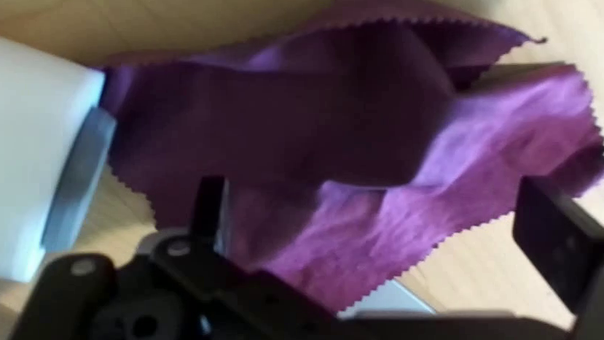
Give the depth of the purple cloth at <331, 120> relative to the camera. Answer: Approximately 18.2 centimetres.
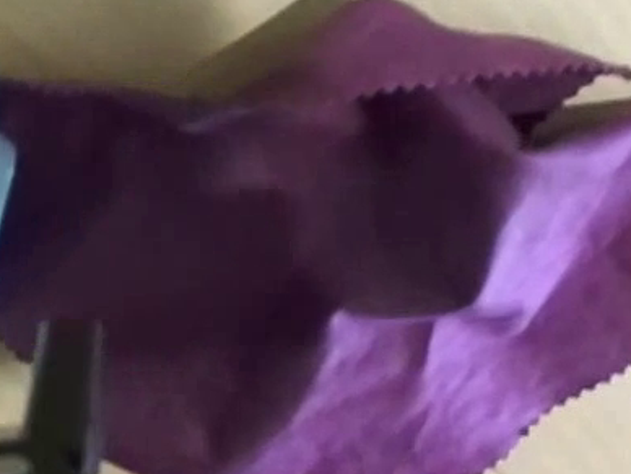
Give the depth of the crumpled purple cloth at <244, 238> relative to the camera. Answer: Approximately 24.2 centimetres.
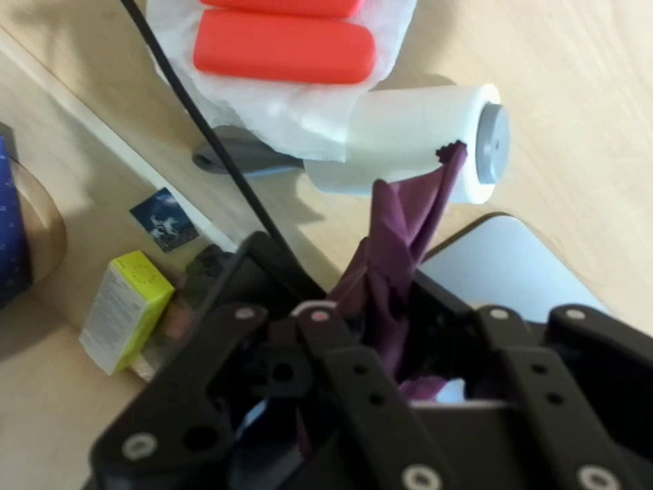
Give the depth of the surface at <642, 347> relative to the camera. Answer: Approximately 11.6 centimetres.
